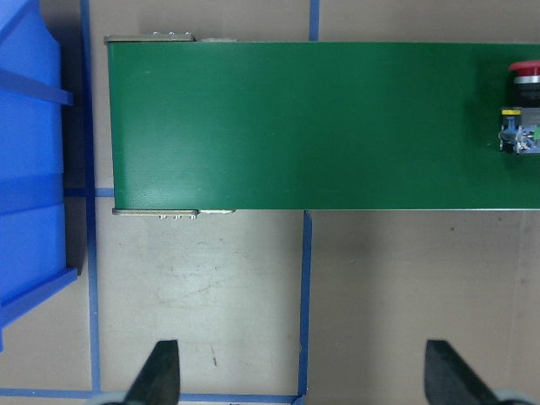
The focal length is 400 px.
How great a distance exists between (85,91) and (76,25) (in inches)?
2.67

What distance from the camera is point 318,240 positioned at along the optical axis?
0.449m

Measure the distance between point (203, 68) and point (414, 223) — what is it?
0.276 metres

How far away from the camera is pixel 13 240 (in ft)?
1.153

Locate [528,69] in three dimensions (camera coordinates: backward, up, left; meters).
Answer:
(-0.347, 0.116, -0.224)

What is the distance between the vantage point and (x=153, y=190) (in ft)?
1.224

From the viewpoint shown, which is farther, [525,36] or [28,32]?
[525,36]

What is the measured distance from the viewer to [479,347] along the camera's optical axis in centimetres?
46.2

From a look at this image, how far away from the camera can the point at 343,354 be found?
0.465m

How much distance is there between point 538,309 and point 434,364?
1.355 ft

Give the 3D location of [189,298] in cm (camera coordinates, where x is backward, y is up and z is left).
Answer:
(-45.8, -10.9, 9.2)

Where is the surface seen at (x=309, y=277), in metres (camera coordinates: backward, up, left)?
(-0.454, -0.085, -0.044)

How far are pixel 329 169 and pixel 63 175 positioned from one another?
0.948 feet

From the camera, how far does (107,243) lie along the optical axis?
1.481 ft

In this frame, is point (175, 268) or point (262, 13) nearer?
point (262, 13)

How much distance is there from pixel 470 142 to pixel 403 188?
0.073 meters

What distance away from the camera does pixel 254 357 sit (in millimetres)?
466

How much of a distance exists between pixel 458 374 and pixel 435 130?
29.1 centimetres

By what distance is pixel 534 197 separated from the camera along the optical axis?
1.211 feet

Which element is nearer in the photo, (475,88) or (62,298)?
(475,88)

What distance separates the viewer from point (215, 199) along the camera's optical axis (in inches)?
14.71
